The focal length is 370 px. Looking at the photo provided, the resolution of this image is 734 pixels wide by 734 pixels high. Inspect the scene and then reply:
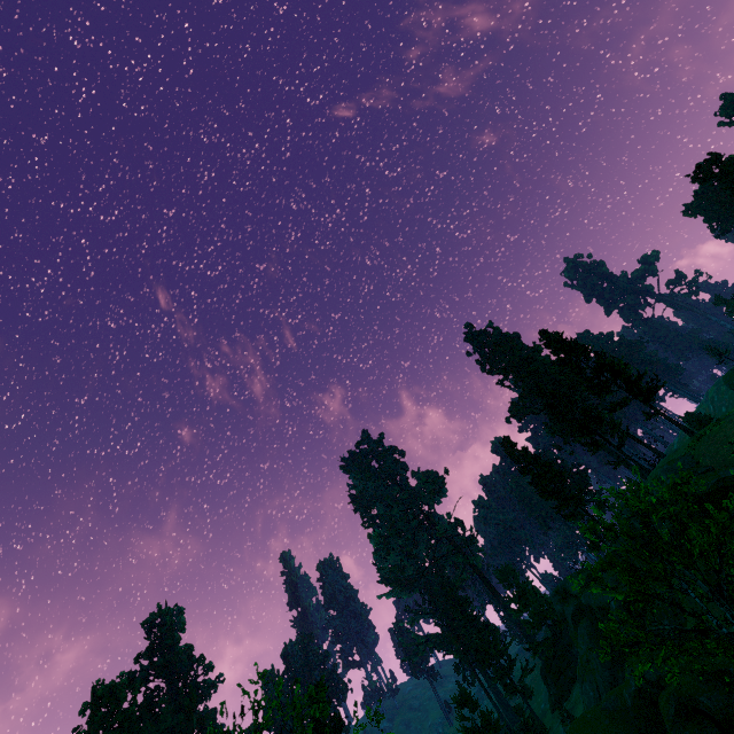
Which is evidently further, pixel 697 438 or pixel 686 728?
pixel 697 438

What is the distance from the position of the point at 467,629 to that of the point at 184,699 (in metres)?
53.5

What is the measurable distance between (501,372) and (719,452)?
3860cm

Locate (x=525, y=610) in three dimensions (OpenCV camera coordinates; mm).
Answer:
(24210, 37146, 55938)

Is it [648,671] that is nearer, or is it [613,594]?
[613,594]

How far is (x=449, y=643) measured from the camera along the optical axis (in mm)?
67438

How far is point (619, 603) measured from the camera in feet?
106

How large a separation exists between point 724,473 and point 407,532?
6274cm

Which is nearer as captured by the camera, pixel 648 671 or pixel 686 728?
pixel 686 728

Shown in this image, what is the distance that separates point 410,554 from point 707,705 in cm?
6502

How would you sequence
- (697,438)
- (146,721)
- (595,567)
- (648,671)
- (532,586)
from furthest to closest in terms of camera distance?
(146,721) → (532,586) → (697,438) → (648,671) → (595,567)

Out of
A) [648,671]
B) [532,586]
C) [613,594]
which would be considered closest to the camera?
[613,594]

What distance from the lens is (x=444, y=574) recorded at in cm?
7488

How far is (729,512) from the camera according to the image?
77.7 ft

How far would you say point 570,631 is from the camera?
3897cm

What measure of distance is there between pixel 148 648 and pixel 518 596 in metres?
72.3

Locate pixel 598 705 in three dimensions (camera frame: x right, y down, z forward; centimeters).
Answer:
(1740, 2551, 2762)

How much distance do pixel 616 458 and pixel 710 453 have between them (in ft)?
101

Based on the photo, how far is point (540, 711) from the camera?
207 ft

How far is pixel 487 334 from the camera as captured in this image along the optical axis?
243 feet

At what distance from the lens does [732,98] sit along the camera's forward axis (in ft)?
238

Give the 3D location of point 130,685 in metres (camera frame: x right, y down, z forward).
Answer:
(-43.80, 58.86, 67.88)

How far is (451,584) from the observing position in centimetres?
6875
